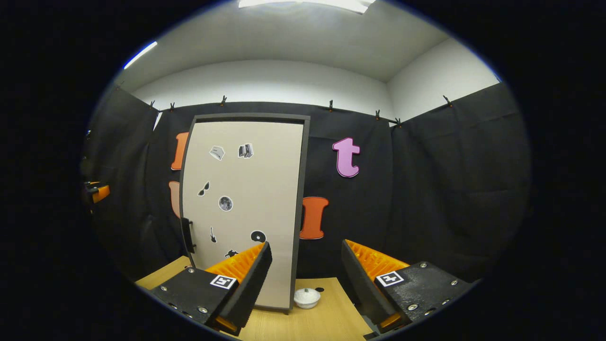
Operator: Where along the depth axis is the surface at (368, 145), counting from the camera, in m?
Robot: Around 0.985 m
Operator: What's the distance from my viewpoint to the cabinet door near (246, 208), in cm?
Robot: Around 29.7 cm
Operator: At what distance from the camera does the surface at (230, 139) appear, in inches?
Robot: Around 12.1 in
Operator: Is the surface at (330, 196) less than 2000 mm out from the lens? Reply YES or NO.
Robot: YES
